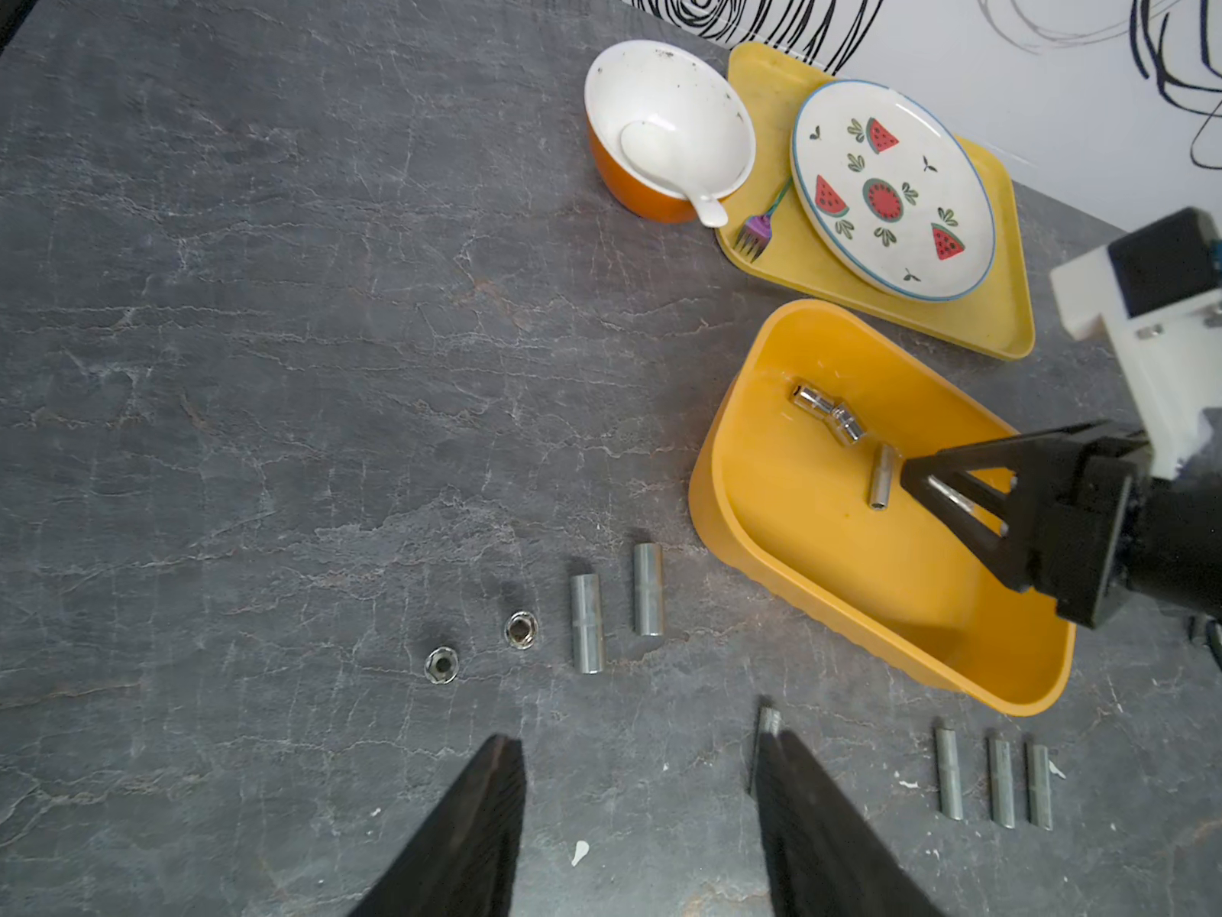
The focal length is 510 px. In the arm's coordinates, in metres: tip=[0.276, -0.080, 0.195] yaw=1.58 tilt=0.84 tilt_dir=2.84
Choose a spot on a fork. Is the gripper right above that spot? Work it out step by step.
Fork: at (757, 234)
Spot straight below the gripper: (525, 684)
Gap right in the picture ≈ 0.154 m
Gap up in the picture ≈ 0.295 m
Picture right, in the arm's axes = (cos(yaw), sin(yaw)) = (cos(1.58), sin(1.58)) = (-0.009, 1.000)
Picture up, in the arm's axes = (-sin(yaw), cos(yaw)) = (-1.000, -0.009)
Move = gap right × picture right + gap up × picture up = 0.154 × (-0.009, 1.000) + 0.295 × (-1.000, -0.009) = (-0.296, 0.151) m
New position = tip + move = (0.276, -0.080) + (-0.296, 0.151) = (-0.020, 0.071) m
Length of the move = √((-0.296)² + 0.151²) = 0.332 m
Lined up (within 0.02 m)? 0.332 ≥ 0.02, so no
